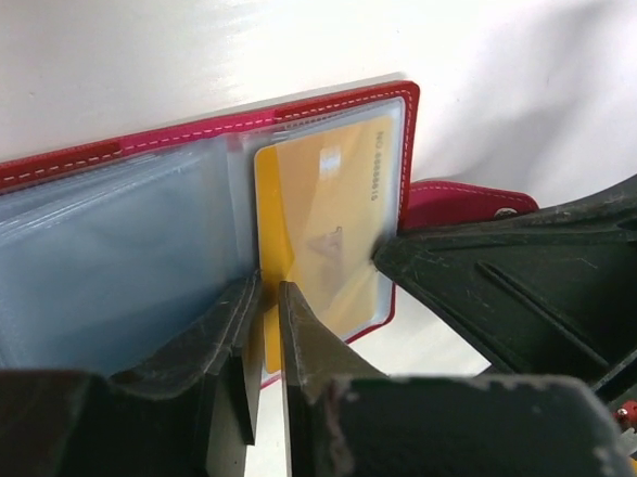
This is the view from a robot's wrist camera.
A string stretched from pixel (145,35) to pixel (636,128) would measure 31 cm.
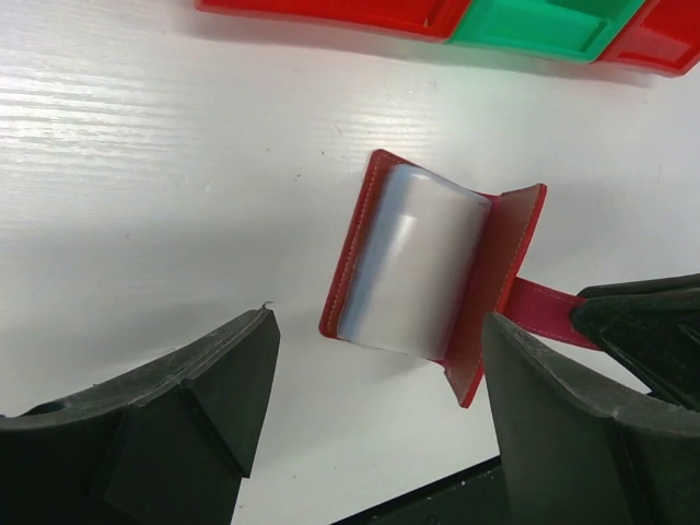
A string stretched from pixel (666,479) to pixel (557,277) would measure 32 cm.
